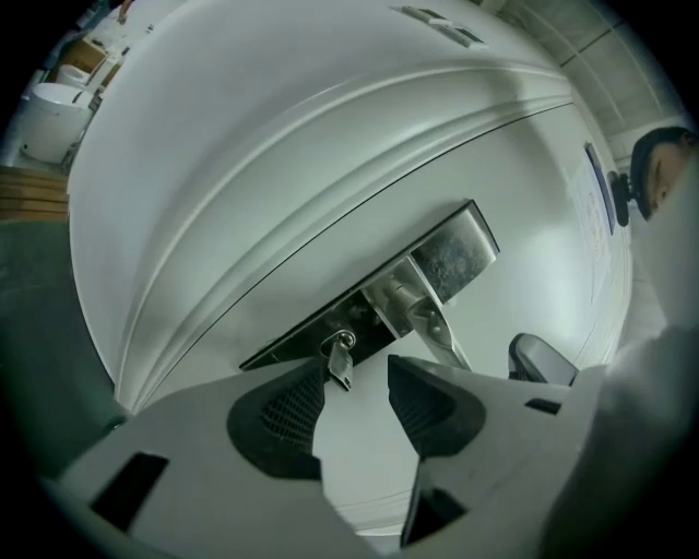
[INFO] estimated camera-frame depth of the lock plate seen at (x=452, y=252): 14.5 cm.
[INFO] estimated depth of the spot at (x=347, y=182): 14.0 cm.
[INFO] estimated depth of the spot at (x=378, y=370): 16.7 cm.
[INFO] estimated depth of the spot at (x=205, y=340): 16.2 cm.
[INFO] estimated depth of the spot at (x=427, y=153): 14.0 cm.
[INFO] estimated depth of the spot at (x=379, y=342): 15.2 cm.
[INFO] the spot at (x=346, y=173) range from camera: 13.7 cm.
